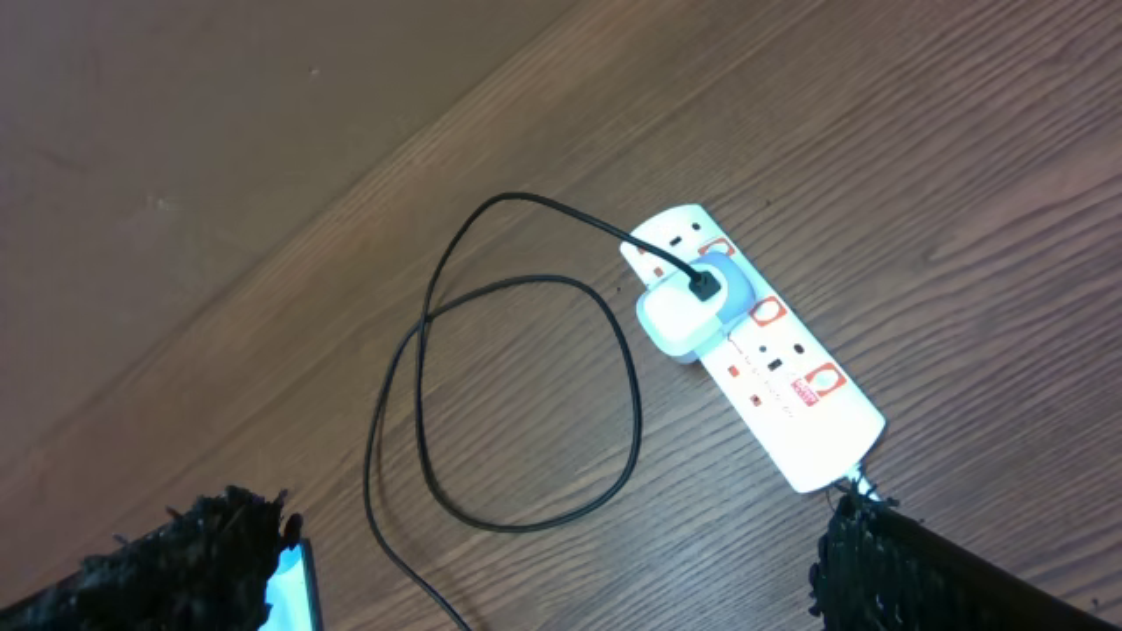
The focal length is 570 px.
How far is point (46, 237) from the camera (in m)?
0.496
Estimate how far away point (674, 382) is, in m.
0.396
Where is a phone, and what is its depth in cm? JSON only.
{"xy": [290, 589], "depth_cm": 46.5}
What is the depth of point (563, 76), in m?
0.518
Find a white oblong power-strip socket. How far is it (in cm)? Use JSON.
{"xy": [812, 418], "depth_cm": 32.9}
